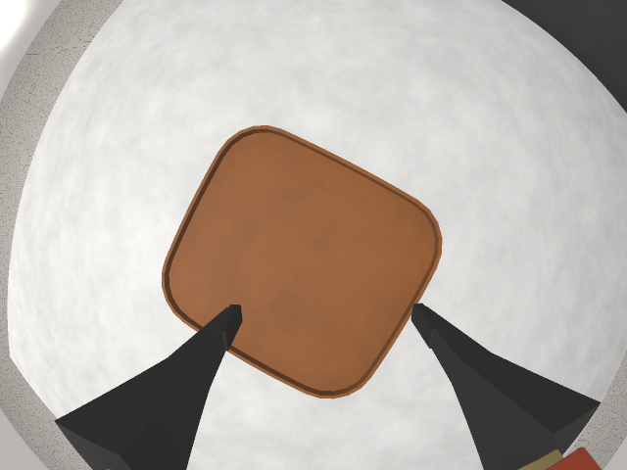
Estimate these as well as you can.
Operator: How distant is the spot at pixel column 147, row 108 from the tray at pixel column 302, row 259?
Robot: 30.4 centimeters
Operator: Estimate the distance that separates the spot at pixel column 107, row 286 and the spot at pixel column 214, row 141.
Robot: 25.4 centimeters
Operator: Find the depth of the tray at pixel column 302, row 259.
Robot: 28.1 centimeters
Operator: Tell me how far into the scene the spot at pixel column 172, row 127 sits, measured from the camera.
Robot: 29.7 centimeters
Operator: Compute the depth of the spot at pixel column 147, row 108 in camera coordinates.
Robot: 30.0 centimeters
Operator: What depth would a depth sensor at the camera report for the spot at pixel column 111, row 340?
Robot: 29.8 centimeters
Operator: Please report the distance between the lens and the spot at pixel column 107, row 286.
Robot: 29.9 centimeters
